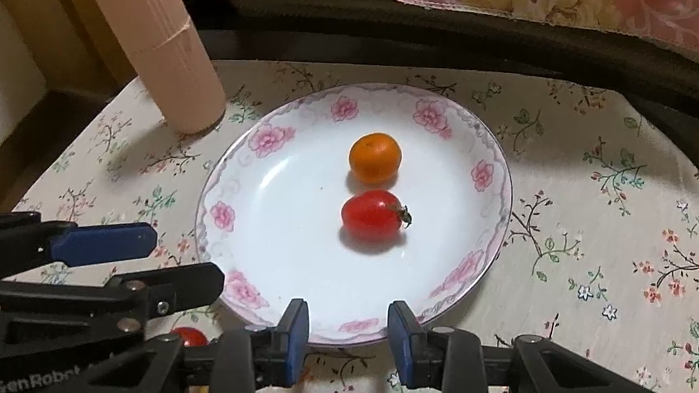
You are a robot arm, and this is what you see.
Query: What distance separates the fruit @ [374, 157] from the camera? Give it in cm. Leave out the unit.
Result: 23.9
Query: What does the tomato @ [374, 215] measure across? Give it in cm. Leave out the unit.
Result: 3.2
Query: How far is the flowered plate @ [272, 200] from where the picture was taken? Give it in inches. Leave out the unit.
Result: 10.3
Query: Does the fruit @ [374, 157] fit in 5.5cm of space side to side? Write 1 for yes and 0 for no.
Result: 1
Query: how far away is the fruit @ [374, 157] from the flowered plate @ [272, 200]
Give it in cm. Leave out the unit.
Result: 7.4
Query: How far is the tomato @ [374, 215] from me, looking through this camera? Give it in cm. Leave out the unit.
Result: 21.6
